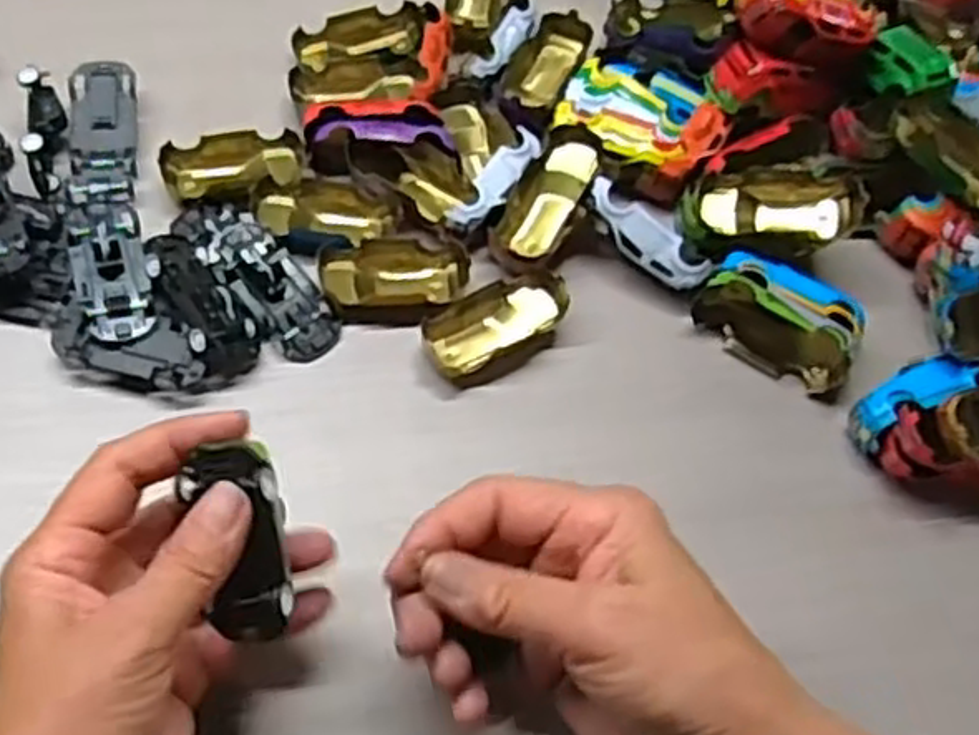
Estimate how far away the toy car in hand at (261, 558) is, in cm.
33.2
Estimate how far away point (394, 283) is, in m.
0.452
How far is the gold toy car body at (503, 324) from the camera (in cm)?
45.0
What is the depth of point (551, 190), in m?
0.461
